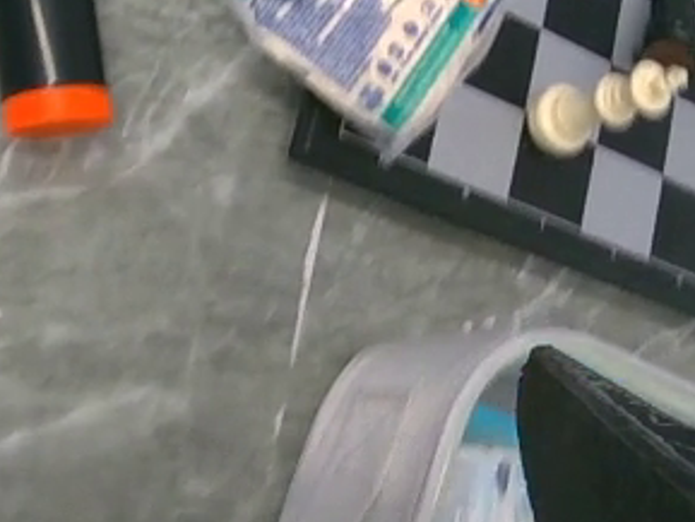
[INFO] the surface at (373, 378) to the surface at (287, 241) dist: 0.059 m
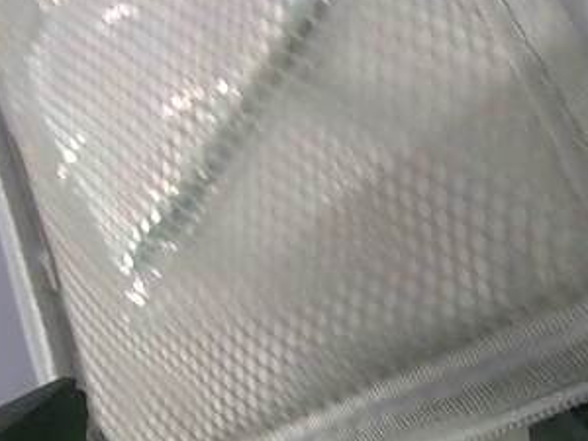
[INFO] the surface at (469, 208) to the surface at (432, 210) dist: 0.007 m
